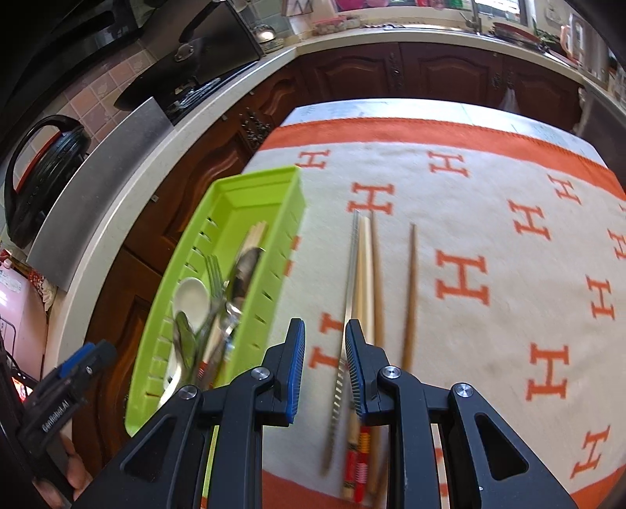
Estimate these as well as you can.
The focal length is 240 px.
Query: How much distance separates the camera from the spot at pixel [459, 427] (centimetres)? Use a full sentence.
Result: Relative to the camera, the spot at pixel [459, 427] sits at a depth of 5.2 cm.
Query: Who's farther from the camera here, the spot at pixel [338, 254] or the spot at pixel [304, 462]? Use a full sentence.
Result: Of the spot at pixel [338, 254] and the spot at pixel [304, 462], the one farther from the camera is the spot at pixel [338, 254].
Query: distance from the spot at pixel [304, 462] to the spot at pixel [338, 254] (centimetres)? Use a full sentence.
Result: The distance from the spot at pixel [304, 462] to the spot at pixel [338, 254] is 17.9 cm.
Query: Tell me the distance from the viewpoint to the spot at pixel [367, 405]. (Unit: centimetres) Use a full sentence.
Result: In this image, the depth of the spot at pixel [367, 405] is roughly 6.8 cm.
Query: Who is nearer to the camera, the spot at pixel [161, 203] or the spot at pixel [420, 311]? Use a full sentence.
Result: Depth-wise, of the spot at pixel [161, 203] and the spot at pixel [420, 311], the nearer is the spot at pixel [420, 311].
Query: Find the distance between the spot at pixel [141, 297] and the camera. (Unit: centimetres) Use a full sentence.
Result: From the lens, the spot at pixel [141, 297] is about 30.6 cm away.
